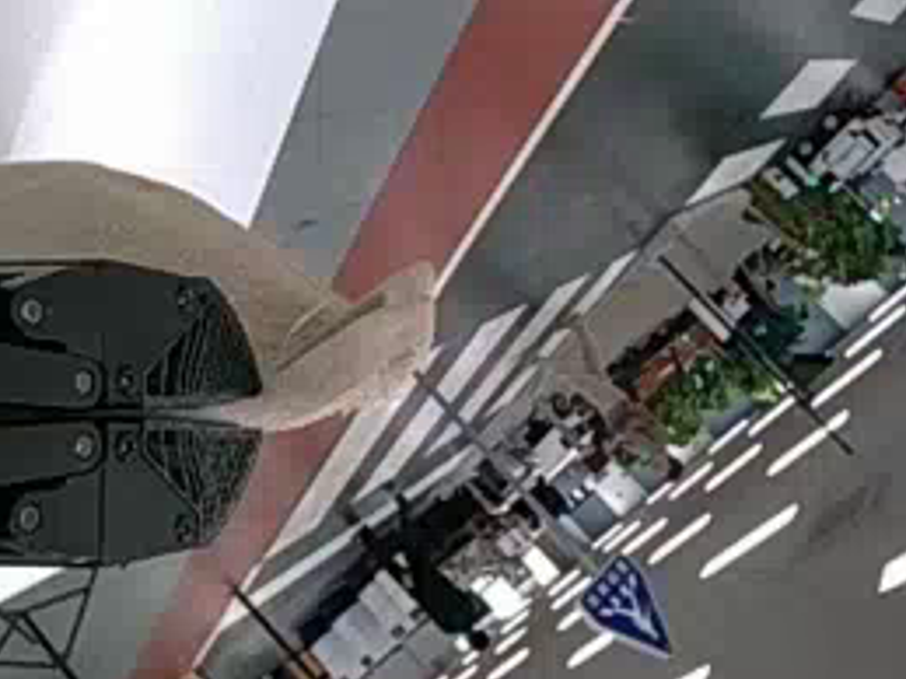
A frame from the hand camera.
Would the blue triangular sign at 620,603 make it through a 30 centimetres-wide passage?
no
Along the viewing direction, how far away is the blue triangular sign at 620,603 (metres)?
roughly 3.511 metres
